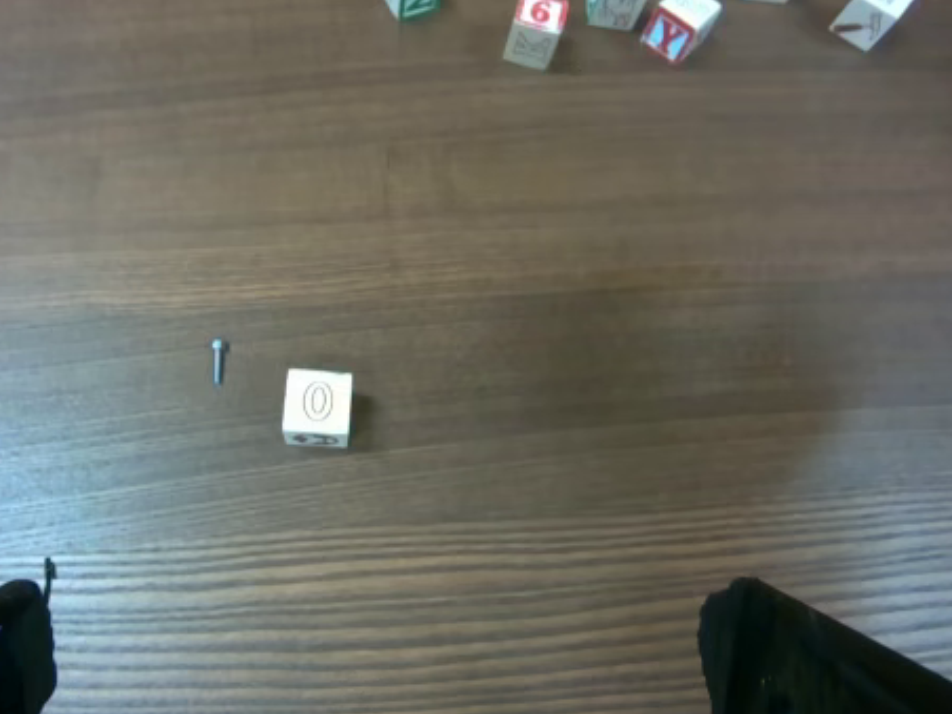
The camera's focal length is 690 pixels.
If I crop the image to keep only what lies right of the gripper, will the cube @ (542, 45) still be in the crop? yes
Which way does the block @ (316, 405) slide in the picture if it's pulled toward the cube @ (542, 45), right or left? right
